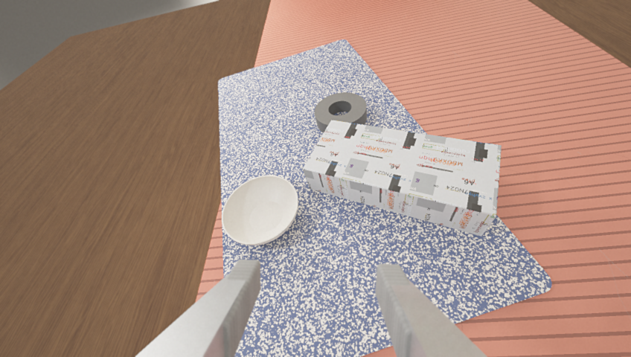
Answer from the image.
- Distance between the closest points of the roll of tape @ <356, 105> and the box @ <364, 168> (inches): 0.4
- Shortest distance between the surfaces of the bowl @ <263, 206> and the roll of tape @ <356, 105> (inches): 3.9
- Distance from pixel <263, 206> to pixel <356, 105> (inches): 7.2
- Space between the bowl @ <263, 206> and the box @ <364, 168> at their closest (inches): 0.7
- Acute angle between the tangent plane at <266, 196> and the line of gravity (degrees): 63
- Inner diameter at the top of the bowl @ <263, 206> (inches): 3.2
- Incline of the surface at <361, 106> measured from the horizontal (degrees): 0
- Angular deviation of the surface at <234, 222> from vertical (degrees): 49
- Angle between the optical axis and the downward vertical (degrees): 39
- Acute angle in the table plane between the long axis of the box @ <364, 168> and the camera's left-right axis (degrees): 25
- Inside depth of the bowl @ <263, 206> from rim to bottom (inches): 0.8
